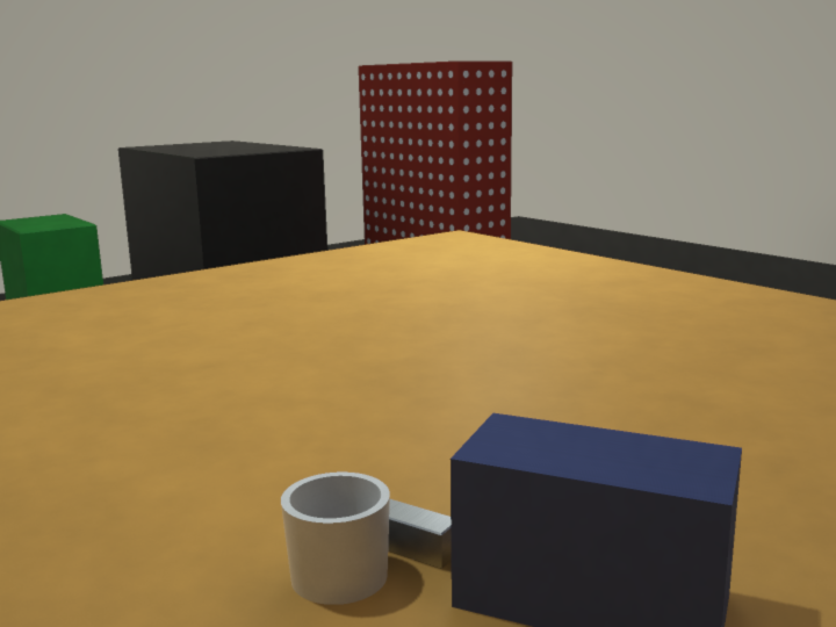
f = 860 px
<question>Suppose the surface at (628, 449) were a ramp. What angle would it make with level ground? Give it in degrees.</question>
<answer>0°</answer>
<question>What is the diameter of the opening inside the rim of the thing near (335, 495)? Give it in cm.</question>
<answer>4cm</answer>
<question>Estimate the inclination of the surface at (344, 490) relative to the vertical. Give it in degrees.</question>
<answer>3°</answer>
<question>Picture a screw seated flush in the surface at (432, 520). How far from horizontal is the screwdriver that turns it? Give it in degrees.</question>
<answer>90°</answer>
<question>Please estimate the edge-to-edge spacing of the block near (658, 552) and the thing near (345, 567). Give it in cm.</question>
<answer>4cm</answer>
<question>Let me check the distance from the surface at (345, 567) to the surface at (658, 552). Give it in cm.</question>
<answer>14cm</answer>
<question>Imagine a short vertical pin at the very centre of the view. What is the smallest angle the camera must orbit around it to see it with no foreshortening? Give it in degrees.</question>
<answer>15°</answer>
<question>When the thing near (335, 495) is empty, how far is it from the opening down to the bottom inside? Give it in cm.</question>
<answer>4cm</answer>
